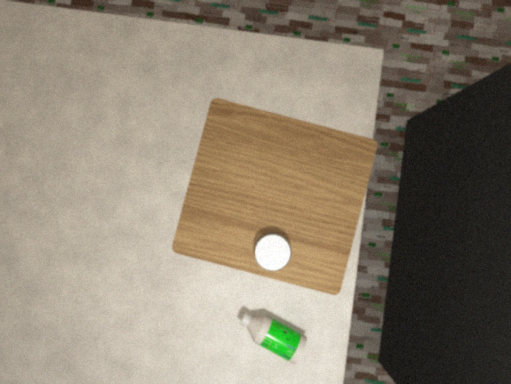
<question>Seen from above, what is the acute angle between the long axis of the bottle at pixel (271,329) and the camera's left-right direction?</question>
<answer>29°</answer>
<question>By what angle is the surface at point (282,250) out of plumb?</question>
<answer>90°</answer>
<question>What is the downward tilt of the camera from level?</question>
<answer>88°</answer>
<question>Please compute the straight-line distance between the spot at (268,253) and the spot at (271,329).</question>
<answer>16 centimeters</answer>
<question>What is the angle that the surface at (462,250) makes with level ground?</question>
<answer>90°</answer>
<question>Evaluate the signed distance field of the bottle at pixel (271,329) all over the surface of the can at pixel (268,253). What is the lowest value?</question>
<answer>10 centimeters</answer>
